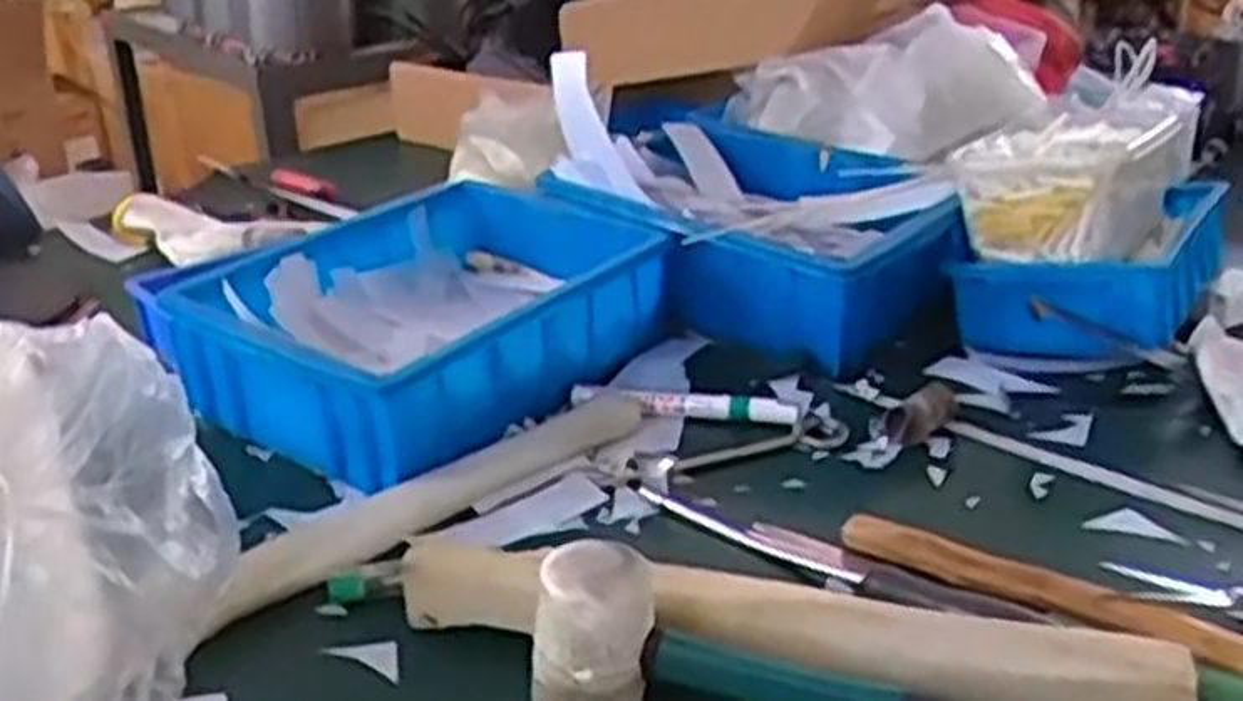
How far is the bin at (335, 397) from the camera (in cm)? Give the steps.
Opposite edges: (189, 401), (670, 245)
Real size: about 31.9 cm
Apparent size = sqrt((670 - 189)^2 + (401 - 245)^2) = 506 px
Focal length: about 1270 px
Depth = focal length * real size / apparent size = 1270 * 31.9 / 506 = 80.1 cm
